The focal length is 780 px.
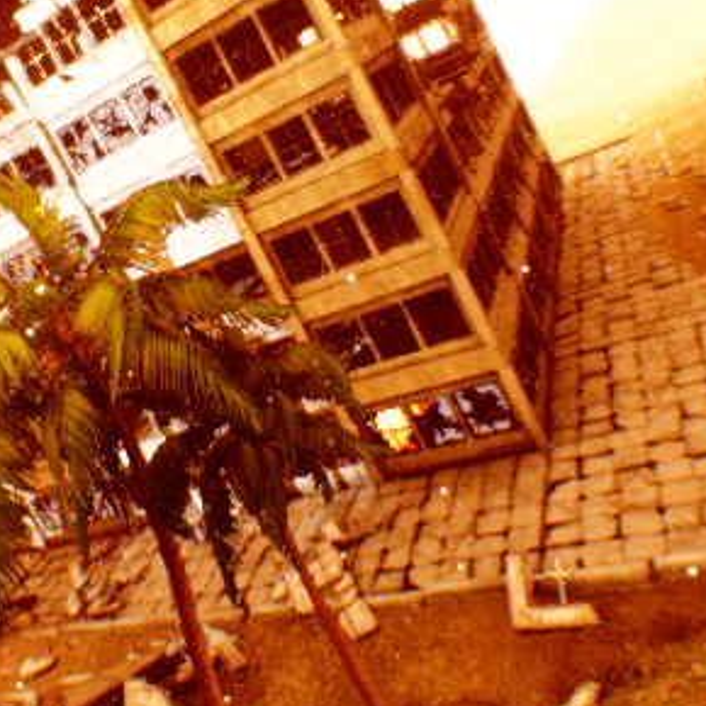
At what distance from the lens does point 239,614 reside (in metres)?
22.5

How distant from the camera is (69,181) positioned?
76.3 ft

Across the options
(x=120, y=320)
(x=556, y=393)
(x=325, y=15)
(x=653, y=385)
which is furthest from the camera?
(x=556, y=393)

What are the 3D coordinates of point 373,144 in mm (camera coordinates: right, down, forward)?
(508, -5614, 20759)

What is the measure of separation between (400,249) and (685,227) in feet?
50.8

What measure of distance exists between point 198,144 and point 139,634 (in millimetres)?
14435

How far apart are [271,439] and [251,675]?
9017 mm

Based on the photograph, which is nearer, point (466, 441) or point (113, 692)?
point (113, 692)

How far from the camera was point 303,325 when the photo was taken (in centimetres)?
2377

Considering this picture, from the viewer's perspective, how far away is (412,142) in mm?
21898

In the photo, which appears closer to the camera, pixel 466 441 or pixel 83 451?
pixel 83 451

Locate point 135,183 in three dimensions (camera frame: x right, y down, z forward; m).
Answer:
(-6.75, -5.25, 23.02)

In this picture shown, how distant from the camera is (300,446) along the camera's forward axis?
12503 millimetres

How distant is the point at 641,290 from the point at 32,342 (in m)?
24.3

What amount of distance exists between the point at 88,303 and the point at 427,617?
12.6 meters

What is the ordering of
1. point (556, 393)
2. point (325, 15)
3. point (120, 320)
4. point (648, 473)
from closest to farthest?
point (120, 320) < point (325, 15) < point (648, 473) < point (556, 393)

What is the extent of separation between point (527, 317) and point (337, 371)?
46.6ft

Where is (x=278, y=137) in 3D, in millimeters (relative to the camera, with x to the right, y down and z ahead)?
(-3611, -10563, 37032)

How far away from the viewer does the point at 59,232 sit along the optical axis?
467 inches

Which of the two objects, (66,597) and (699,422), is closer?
(699,422)

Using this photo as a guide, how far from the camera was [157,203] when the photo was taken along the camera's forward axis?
12.6 m

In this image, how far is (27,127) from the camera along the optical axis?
23.0 meters

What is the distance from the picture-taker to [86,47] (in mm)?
26086
